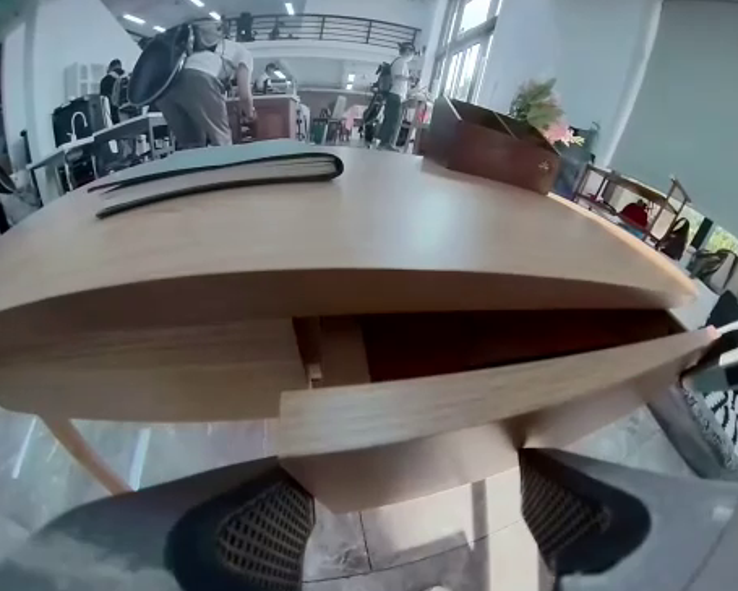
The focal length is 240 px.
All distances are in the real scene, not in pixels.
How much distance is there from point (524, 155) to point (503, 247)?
34.5 cm

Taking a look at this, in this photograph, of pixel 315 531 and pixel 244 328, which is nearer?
pixel 244 328

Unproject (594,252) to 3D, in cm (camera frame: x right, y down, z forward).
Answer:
(13.3, -3.1, 11.0)

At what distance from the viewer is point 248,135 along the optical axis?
1850 mm

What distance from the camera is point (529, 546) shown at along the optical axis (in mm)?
231

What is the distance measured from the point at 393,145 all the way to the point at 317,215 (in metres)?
3.793

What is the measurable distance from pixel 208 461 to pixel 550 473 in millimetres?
540

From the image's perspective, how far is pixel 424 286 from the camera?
0.065 m

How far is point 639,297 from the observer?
0.082 metres

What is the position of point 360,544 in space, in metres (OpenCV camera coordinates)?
(-0.032, 0.383, 0.270)

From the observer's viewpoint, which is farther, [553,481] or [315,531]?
[315,531]

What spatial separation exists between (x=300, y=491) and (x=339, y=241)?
0.078 m

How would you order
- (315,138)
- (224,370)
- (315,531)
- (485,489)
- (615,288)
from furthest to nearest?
(315,138)
(485,489)
(315,531)
(224,370)
(615,288)

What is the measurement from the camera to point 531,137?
35.0 centimetres

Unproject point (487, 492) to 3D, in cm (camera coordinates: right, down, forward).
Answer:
(20.7, 36.4, 32.7)

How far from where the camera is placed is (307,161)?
0.449ft

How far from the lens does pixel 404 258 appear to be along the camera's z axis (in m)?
0.067

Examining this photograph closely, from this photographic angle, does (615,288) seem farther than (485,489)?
No

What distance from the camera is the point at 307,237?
0.244 ft

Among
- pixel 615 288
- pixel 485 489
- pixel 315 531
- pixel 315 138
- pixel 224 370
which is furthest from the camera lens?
pixel 315 138

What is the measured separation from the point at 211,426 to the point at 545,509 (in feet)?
1.858

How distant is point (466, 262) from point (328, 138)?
14.870 feet

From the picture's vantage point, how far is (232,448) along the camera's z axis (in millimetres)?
391
